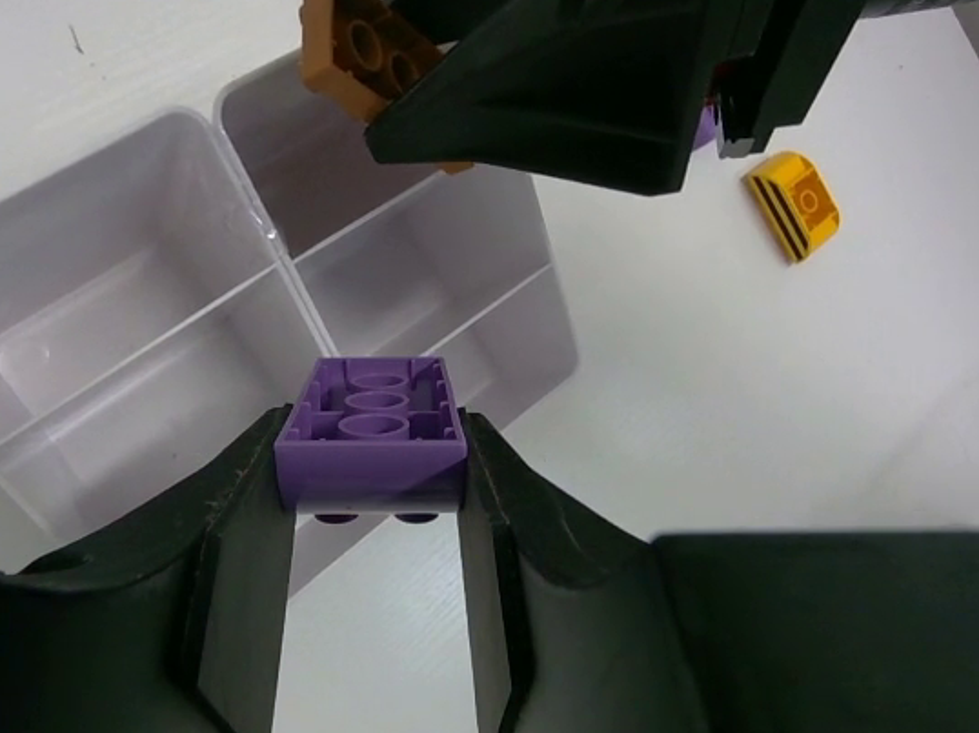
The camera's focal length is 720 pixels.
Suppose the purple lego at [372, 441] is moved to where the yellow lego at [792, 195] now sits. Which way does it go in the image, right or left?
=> right
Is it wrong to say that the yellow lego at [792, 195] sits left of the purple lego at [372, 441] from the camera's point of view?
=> yes
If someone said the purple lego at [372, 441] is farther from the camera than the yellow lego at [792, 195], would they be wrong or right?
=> wrong
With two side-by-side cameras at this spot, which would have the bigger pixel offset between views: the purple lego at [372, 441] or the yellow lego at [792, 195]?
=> the purple lego
